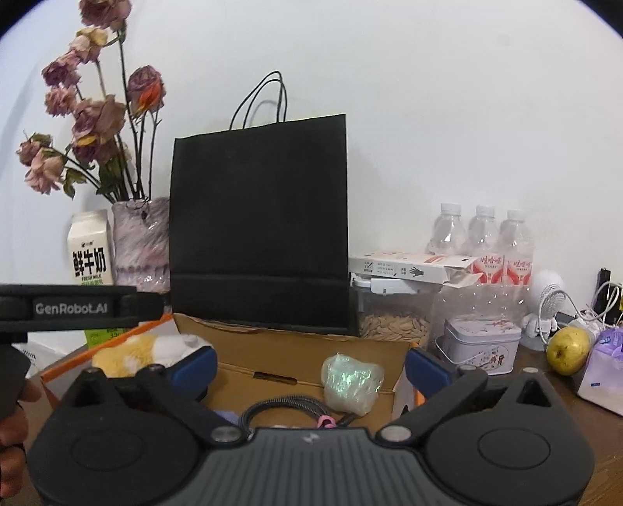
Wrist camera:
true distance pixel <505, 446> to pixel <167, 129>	615mm
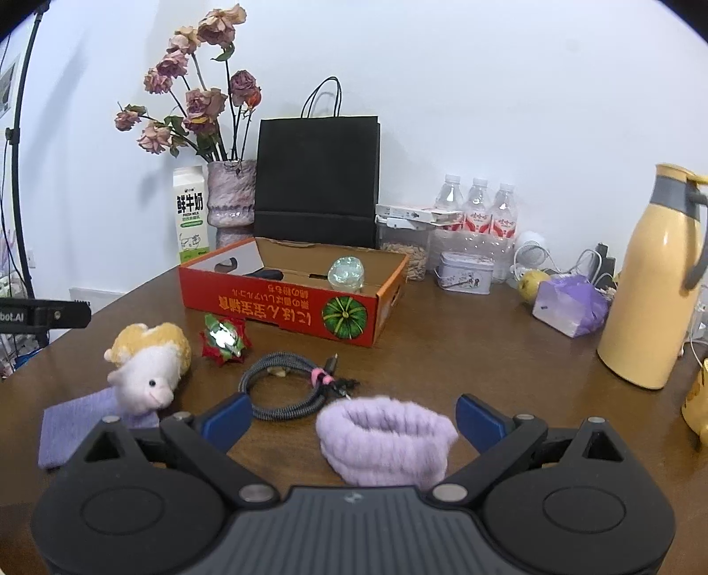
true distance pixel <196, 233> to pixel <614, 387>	822mm
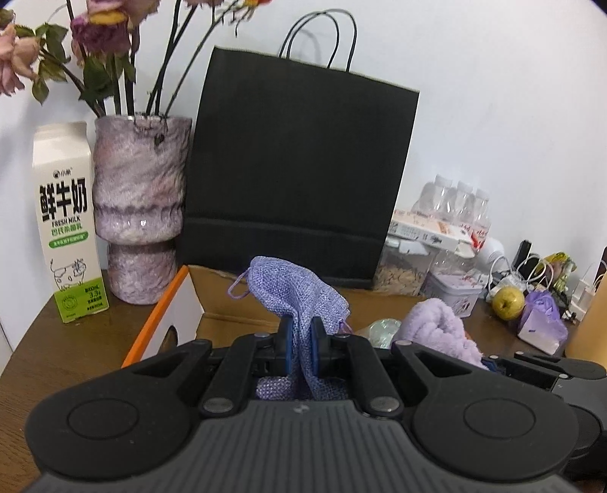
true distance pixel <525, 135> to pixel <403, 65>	384mm
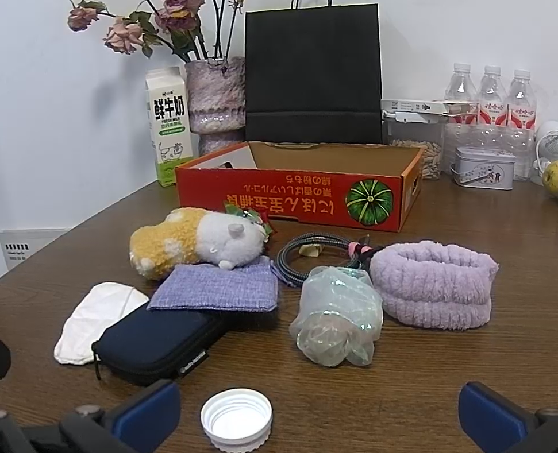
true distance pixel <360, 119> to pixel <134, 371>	611mm
